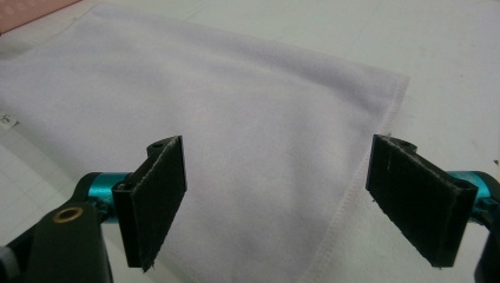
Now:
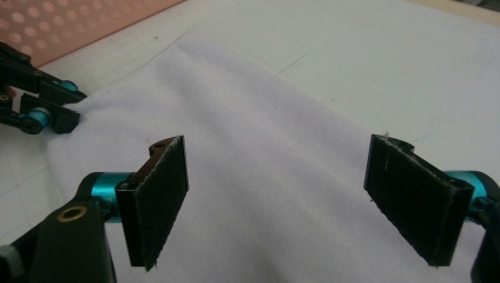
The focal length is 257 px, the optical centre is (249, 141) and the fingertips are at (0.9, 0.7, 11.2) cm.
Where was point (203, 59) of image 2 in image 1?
[115, 18]
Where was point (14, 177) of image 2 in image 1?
out of view
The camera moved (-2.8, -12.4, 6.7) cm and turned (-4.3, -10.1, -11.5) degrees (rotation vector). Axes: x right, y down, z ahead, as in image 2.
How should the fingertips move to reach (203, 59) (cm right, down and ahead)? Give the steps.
Same point in image 1: (115, 18)
Lens distortion: small
Corrected for the turn = (115, 18) rotated by (4.3, 10.1, 11.5) degrees = (191, -17)
Parallax in y = -17 - 59 = -76 px
Pixels from centre = -17 - 141 = -158 px
Depth = (focal length · move down - pixels from centre · move ahead) / parallax = (257 · (-12.4) - (-158) · 6.7) / (-76) = (-3186.8 - (-1058.6)) / (-76) = -2128.2 / (-76) = 28.0 cm
Right of the camera = (x - centre x) · depth / focal length = (203 - 249) · 28.0 / 257 = -5.0 cm
Down from the camera = (y - centre y) · depth / focal length = (59 - 141) · 28.0 / 257 = -8.9 cm
Offset = (right, down, depth) - fingertips = (-5.0, -8.9, 28.0) - (0.9, 0.7, 11.2) = (-5.9, -9.6, 16.8) cm
Is that point where the fingertips would close? no
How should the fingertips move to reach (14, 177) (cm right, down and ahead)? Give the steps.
Same point in image 1: out of view, so can't triangulate
Depth by eye ≈ 20.4 cm
Right of the camera ≈ -18.8 cm
Down from the camera ≈ 2.9 cm
Offset = (right, down, depth) - fingertips = (-18.8, 2.9, 20.4) - (0.9, 0.7, 11.2) = (-19.7, 2.2, 9.2) cm
Is that point where the fingertips would close? no
